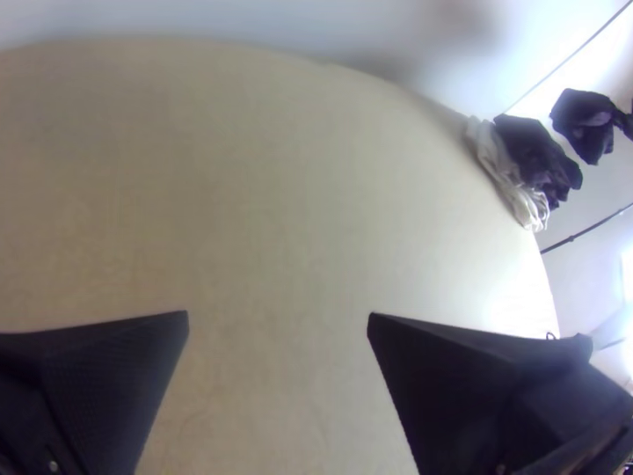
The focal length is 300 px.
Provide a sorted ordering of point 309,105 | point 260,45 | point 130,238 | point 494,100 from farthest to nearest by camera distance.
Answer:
point 494,100
point 260,45
point 309,105
point 130,238

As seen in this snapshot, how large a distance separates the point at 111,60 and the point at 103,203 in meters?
0.226

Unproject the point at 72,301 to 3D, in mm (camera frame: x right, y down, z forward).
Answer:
(-193, 51, 181)

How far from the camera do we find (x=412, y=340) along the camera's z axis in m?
0.082

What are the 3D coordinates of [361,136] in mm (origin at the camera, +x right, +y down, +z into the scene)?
(71, -151, 439)

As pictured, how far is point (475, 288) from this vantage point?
0.446 meters

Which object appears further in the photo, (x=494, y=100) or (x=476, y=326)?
(x=494, y=100)

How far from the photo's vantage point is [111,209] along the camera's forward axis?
8.87 inches

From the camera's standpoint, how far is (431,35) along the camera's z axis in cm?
59.8

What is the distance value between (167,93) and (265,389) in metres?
0.340

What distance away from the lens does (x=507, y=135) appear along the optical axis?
61.1cm

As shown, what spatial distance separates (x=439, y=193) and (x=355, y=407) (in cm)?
36.9

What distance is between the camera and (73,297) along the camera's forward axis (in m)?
0.182

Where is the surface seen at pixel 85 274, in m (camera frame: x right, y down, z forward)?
(-0.187, 0.030, 0.194)

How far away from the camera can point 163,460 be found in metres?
0.168

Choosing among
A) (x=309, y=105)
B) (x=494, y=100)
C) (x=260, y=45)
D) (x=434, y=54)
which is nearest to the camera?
(x=309, y=105)

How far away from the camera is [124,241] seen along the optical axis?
8.75 inches

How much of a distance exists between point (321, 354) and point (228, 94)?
32.5cm

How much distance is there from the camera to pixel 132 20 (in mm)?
357

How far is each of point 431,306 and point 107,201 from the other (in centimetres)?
39.1

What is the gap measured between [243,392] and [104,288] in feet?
0.479

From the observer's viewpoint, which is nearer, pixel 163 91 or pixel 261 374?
pixel 261 374

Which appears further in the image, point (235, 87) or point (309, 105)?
point (309, 105)
